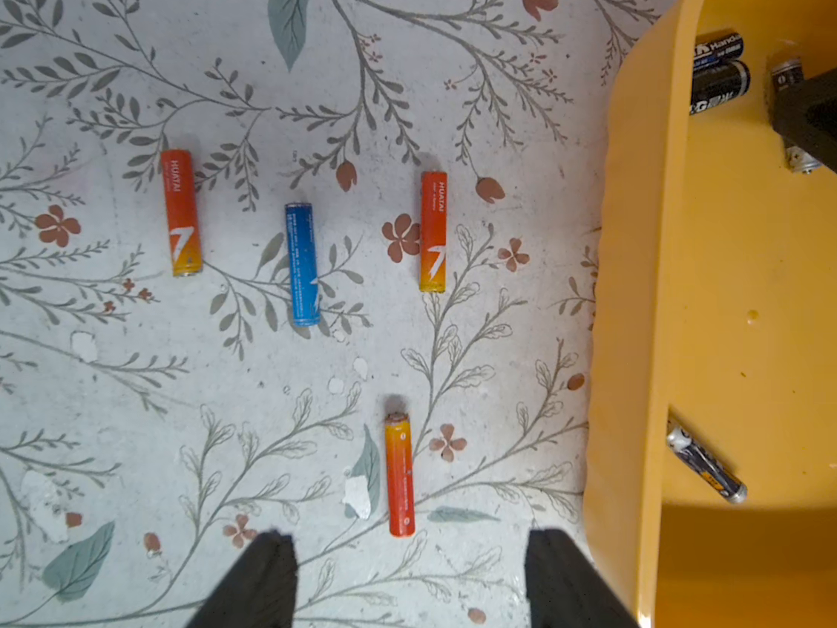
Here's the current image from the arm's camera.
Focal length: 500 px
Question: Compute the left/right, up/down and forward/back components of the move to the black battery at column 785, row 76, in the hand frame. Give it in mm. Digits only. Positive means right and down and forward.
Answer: (146, -64, 152)

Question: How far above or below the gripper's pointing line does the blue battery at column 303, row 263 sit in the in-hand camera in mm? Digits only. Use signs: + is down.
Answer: -7

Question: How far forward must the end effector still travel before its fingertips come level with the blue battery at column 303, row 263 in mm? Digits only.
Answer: 106

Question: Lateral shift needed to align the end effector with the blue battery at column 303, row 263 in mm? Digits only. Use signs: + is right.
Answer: -45

